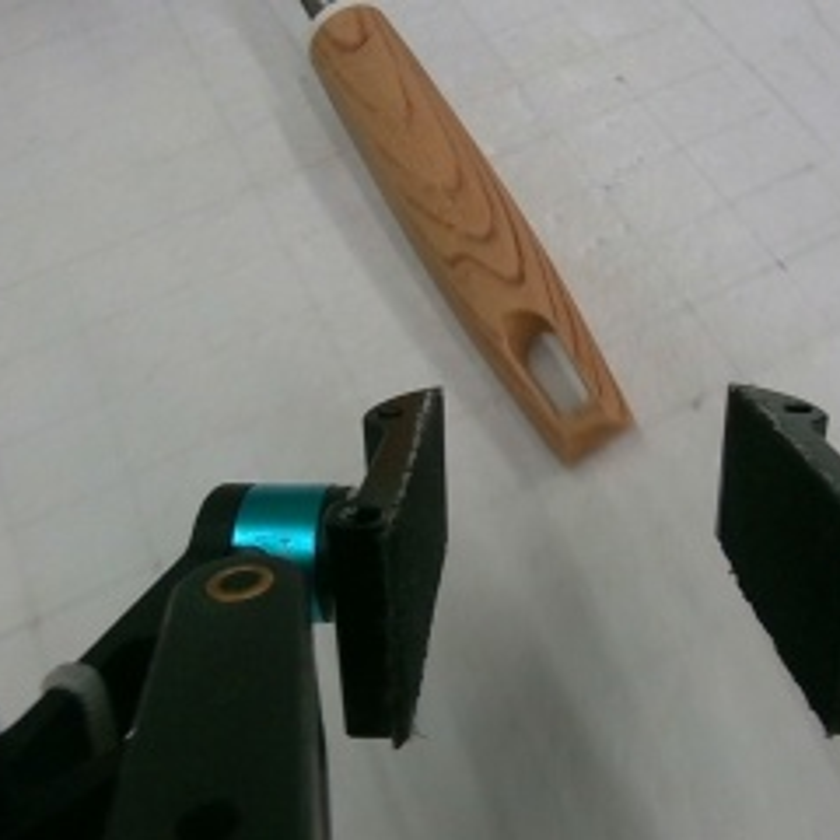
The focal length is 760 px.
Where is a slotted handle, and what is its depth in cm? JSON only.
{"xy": [467, 229], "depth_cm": 15.1}
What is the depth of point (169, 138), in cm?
19.1
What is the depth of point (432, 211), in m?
0.154
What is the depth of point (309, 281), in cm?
17.0
